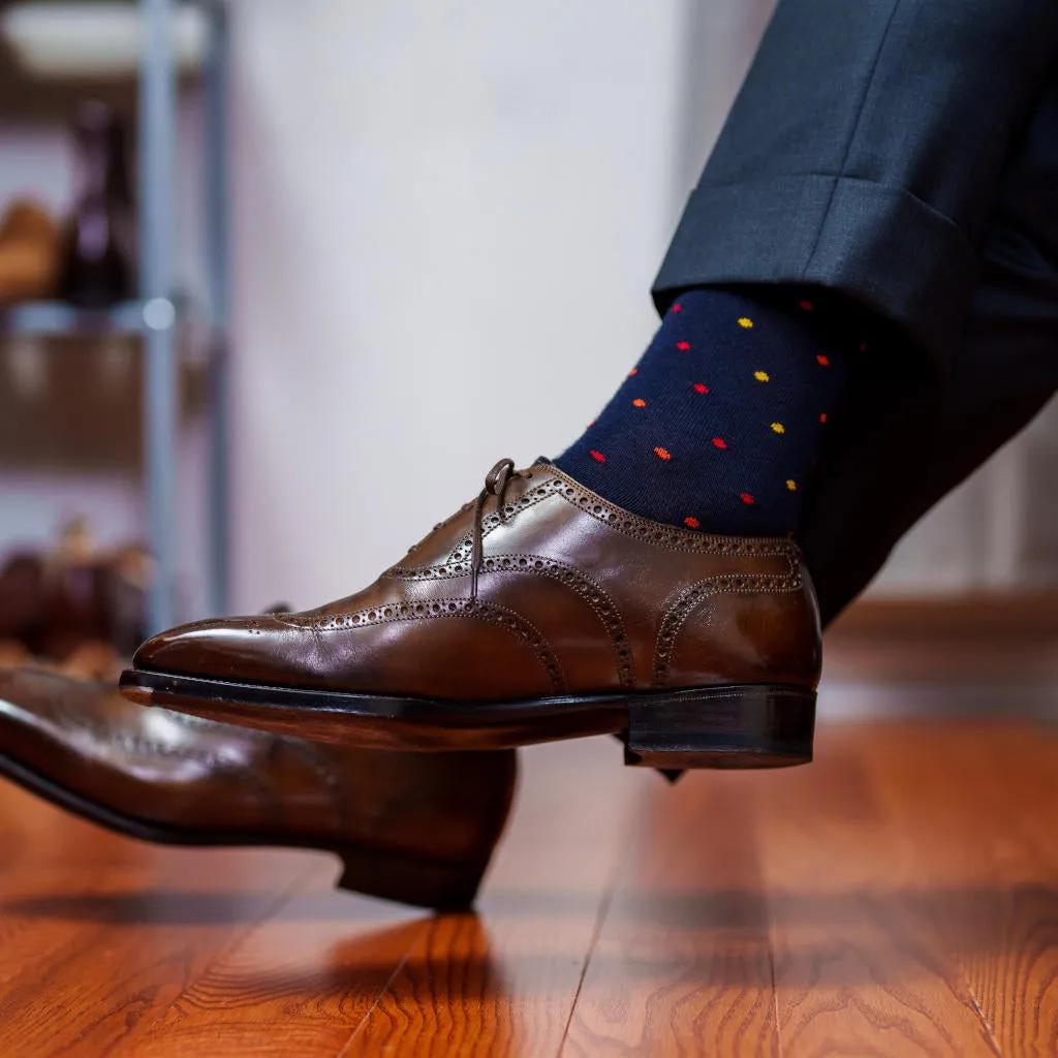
What's the overall length of the shoe heel at pixel (721, 728) (inches)? Just the number. 3.1
Looking at the polished brown leather shoe at pixel (529, 641), how wide is it (inches)? Just the number. 4.7
Does the navy polka dot sock at pixel (724, 411) measure less than 3 inches from side to side? No
What size is the leather sole at pixel (518, 721) along its longest edge (inches)? Just the number. 11.4
Please, the length of the polished brown leather shoe at pixel (529, 641) (inches)? Just the number. 11.6
